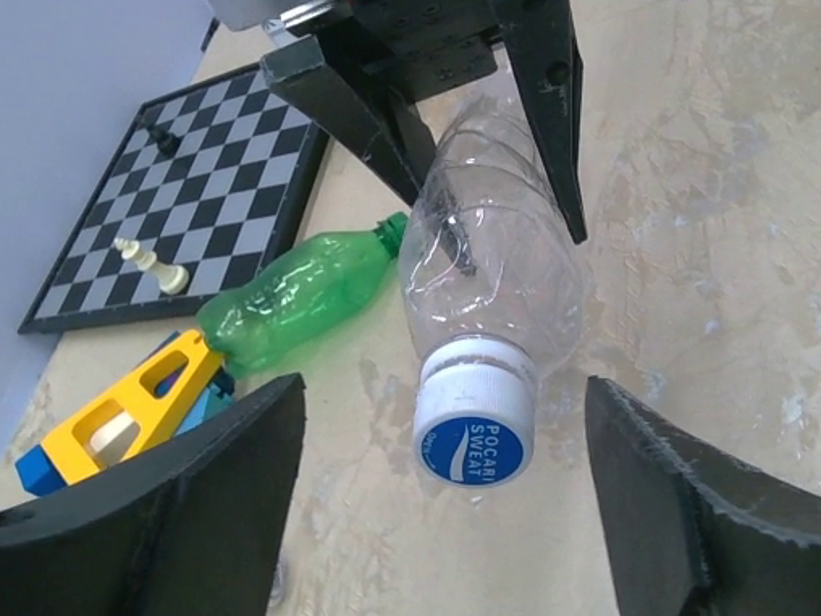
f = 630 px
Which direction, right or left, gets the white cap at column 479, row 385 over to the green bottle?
Left
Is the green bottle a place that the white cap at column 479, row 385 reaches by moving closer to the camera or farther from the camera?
Farther
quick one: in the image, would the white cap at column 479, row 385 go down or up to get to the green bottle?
Up
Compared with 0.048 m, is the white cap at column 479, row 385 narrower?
Yes
